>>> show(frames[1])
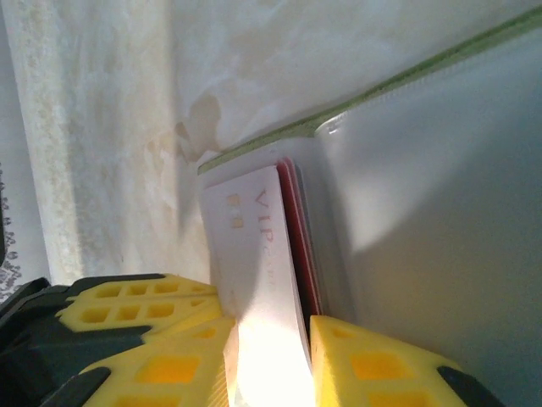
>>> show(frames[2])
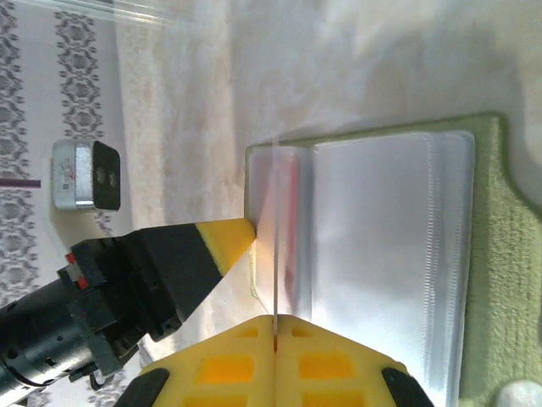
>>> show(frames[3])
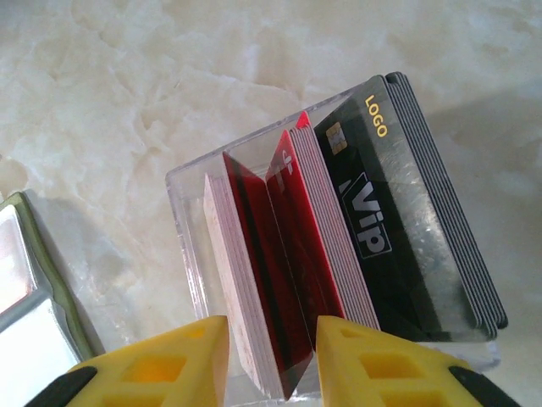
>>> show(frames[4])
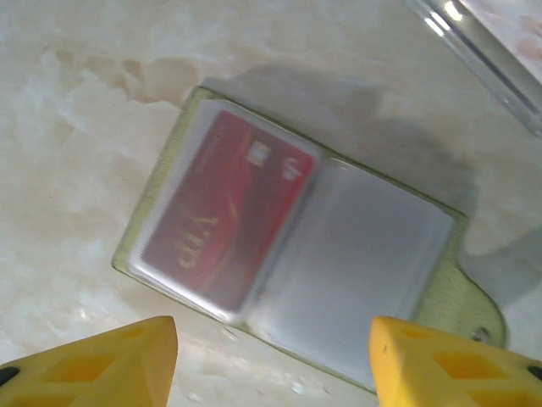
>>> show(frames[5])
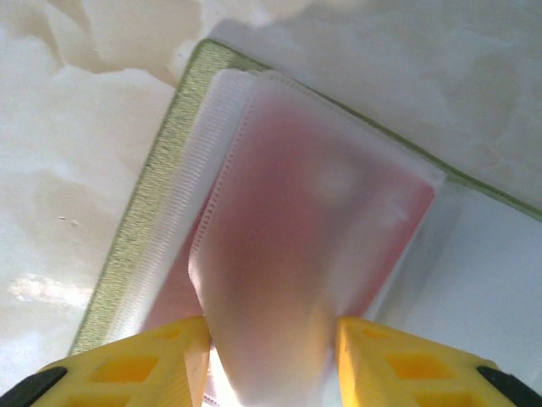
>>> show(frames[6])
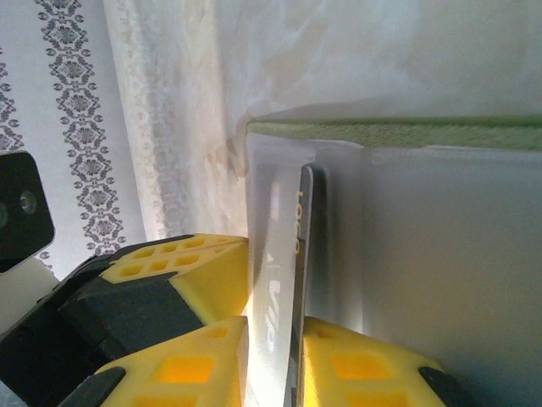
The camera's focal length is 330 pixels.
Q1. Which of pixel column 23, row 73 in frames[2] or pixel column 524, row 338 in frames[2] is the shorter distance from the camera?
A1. Pixel column 524, row 338 in frames[2]

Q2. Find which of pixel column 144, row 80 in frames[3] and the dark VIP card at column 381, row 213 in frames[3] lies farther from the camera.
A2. Pixel column 144, row 80 in frames[3]

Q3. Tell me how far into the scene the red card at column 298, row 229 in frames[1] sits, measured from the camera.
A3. 3.7 inches

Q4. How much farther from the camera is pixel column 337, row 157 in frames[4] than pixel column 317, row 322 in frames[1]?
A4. 3.5 inches

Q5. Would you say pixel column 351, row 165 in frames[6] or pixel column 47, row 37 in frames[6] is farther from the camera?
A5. Pixel column 47, row 37 in frames[6]

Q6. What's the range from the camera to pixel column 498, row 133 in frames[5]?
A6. 4.1 inches

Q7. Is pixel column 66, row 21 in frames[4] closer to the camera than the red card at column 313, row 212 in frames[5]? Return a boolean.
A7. False

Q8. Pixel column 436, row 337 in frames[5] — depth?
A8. 4.0 inches

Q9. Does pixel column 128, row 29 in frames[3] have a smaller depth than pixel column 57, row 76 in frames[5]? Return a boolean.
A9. False

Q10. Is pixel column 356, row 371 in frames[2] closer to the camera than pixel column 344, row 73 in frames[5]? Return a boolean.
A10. True

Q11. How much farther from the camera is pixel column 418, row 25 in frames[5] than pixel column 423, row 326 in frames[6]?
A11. 1.0 inches

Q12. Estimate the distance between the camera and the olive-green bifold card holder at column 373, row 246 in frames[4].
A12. 6.5 inches

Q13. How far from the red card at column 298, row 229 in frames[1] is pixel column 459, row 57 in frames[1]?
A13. 2.2 inches

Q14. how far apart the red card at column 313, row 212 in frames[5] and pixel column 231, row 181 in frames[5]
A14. 0.9 inches

